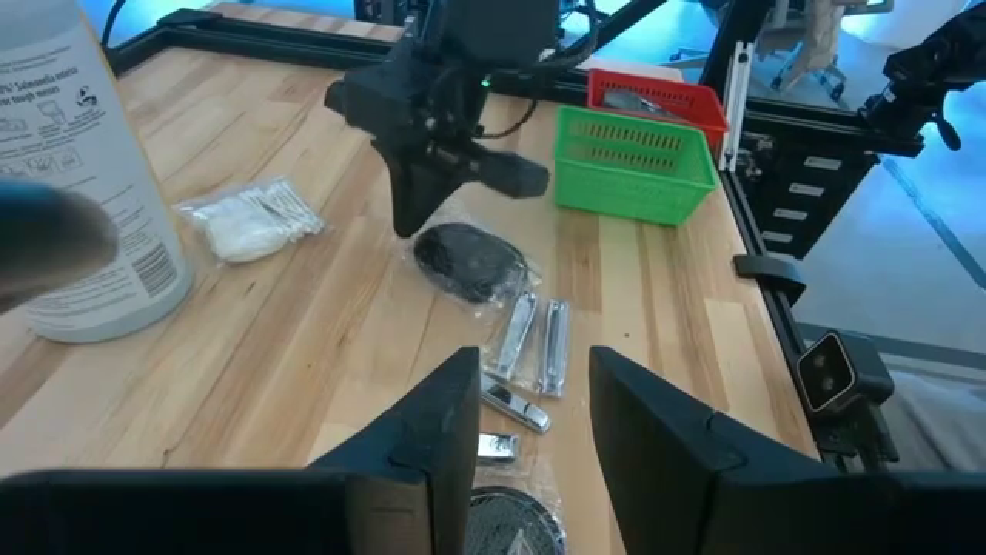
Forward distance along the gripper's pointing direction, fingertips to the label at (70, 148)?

0.168 metres

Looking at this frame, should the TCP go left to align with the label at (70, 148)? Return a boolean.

true

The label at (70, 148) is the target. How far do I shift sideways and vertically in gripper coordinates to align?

0.233 metres to the left, 0.033 metres up

